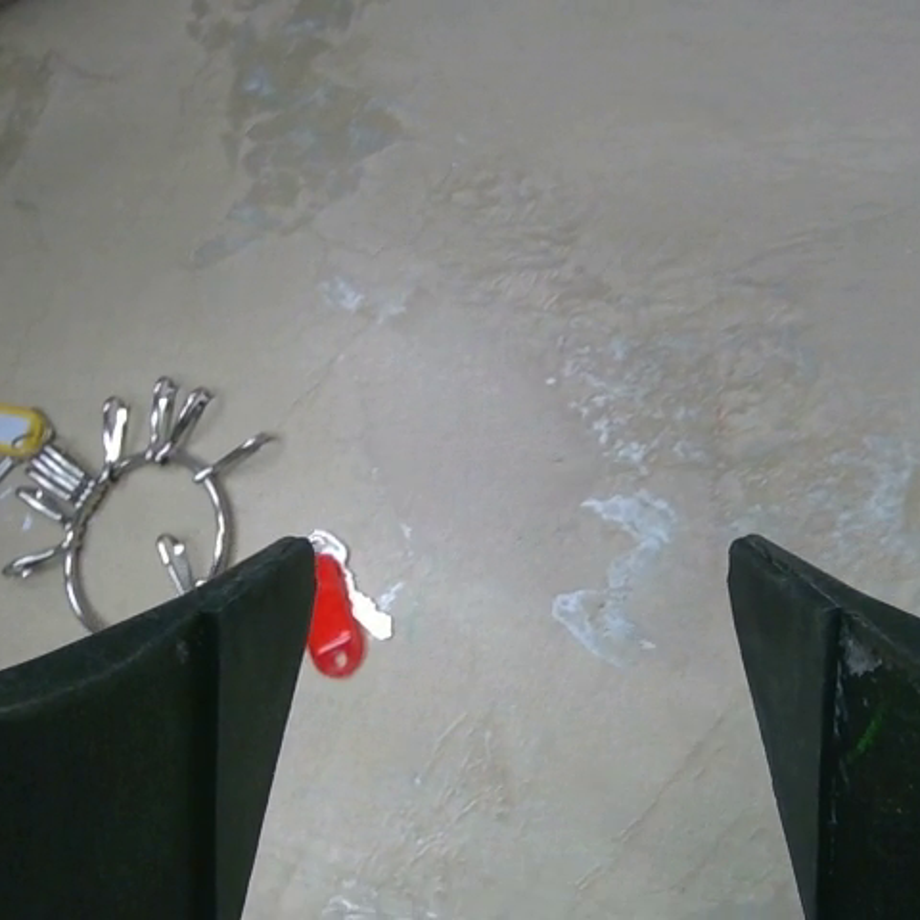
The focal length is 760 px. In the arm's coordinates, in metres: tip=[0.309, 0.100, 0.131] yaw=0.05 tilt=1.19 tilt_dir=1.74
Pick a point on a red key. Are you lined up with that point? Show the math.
Red key: pixel (336, 637)
Spot straight below the gripper: (626, 605)
Gap right in the image ≈ -0.110 m
Gap up in the image ≈ -0.009 m
Image right, in the arm's axes = (cos(yaw), sin(yaw)) = (cos(0.05), sin(0.05)) = (0.999, 0.050)
Image up, in the arm's axes = (-sin(yaw), cos(yaw)) = (-0.050, 0.999)
Move = gap right · image right + gap up · image up = -0.110 · (0.999, 0.050) + (-0.009) · (-0.050, 0.999) = (-0.109, -0.014) m
New position = tip + move = (0.309, 0.100) + (-0.109, -0.014) = (0.200, 0.086) m
Length of the move = √((-0.109)² + (-0.014)²) = 0.110 m
Lined up (within 0.02 m)? 0.110 ≥ 0.02, so no
